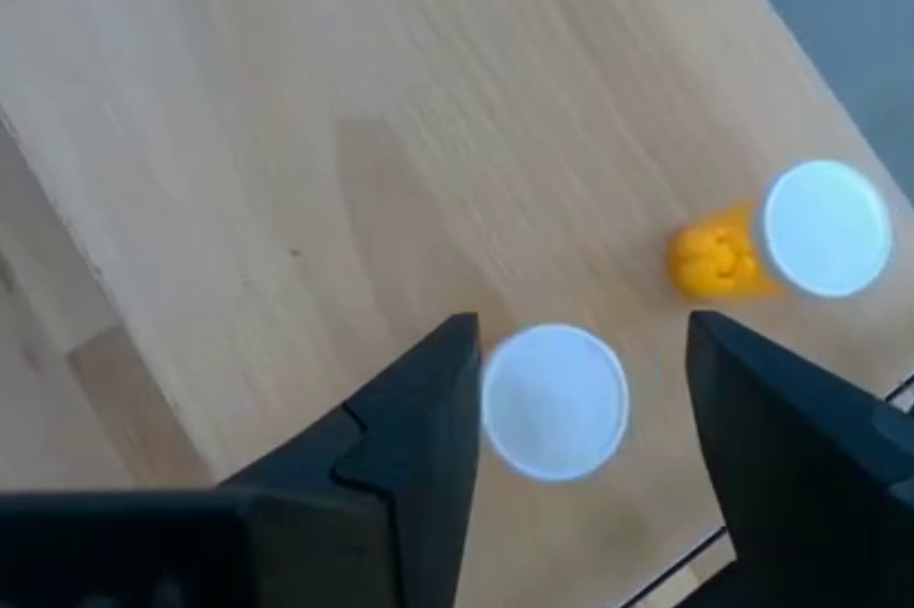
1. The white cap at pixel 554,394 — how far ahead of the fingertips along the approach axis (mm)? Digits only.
9
